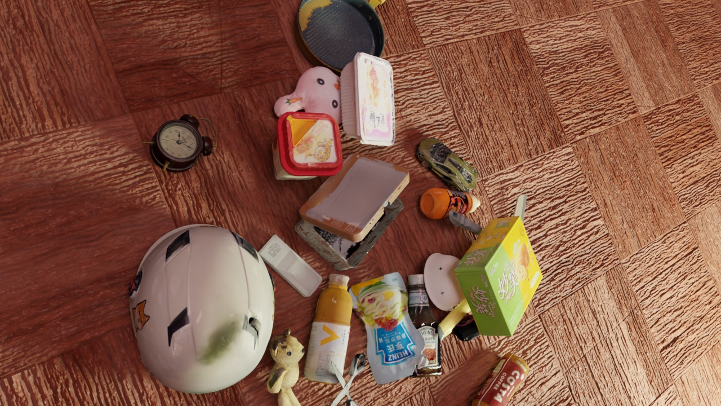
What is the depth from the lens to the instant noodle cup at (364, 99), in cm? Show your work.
Edges: (366, 53), (369, 145)
Real size parallel to the image plane ≈ 18.3 cm
Size in the image = √((369 - 366)² + (145 - 53)²) = 92 px
Focal length ≈ 520 px
Depth = focal length × real size / size in the image = 520 × 18.3 / 92 = 103.4 cm
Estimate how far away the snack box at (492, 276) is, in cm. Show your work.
Edges: (478, 234), (514, 332)
Real size parallel to the image plane ≈ 21.0 cm
Size in the image = √((514 - 478)² + (332 - 234)²) = 104 px
Depth = focal length × real size / size in the image = 520 × 21.0 / 104 = 105.0 cm
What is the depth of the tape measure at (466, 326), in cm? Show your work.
Edges: (454, 333), (475, 323)
Real size parallel to the image plane ≈ 4.9 cm
Size in the image = √((475 - 454)² + (333 - 323)²) = 23 px
Depth = focal length × real size / size in the image = 520 × 4.9 / 23 = 110.8 cm
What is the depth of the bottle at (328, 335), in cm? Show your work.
Edges: (339, 274), (321, 382)
Real size parallel to the image plane ≈ 19.6 cm
Size in the image = √((339 - 321)² + (382 - 274)²) = 109 px
Depth = focal length × real size / size in the image = 520 × 19.6 / 109 = 93.5 cm
